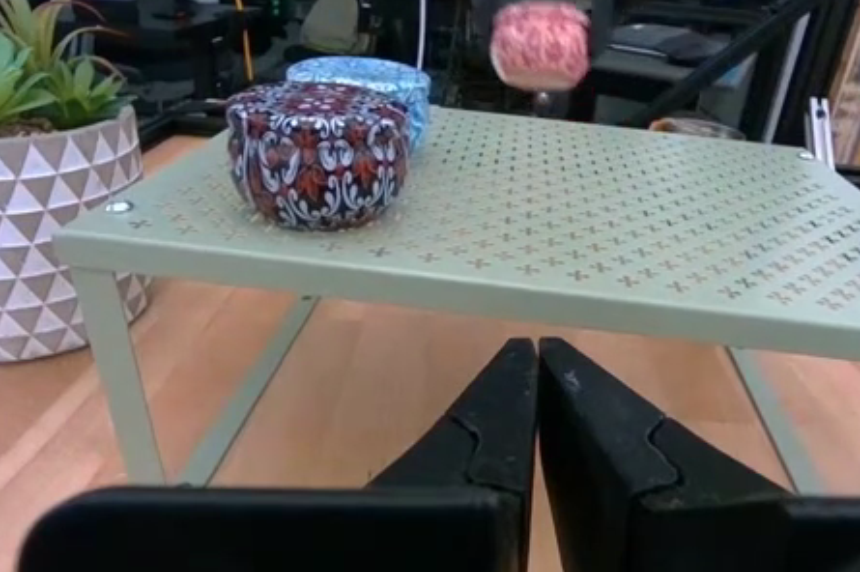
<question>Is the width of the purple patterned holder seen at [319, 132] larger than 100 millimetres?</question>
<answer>no</answer>
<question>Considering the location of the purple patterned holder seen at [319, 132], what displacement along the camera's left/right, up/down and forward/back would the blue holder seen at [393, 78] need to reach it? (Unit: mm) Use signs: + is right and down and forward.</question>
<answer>-13, +35, -68</answer>
